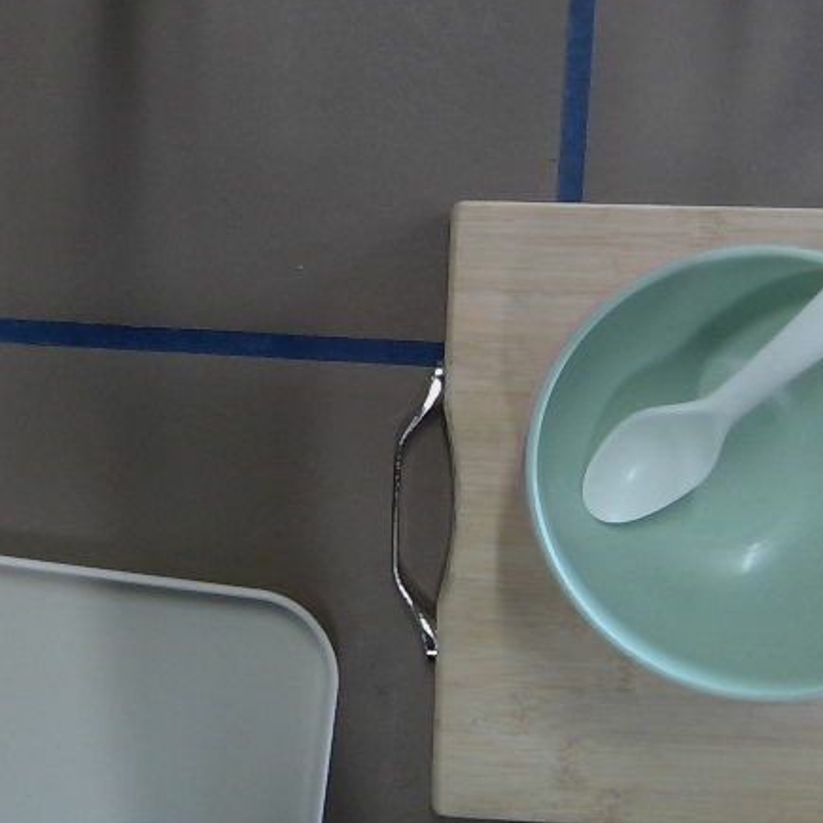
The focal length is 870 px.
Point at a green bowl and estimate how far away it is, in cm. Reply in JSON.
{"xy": [795, 577], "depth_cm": 29.3}
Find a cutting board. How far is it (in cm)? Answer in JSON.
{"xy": [557, 731], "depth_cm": 33.5}
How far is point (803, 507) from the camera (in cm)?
29.9
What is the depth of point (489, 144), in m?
0.349
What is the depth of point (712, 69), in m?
0.343
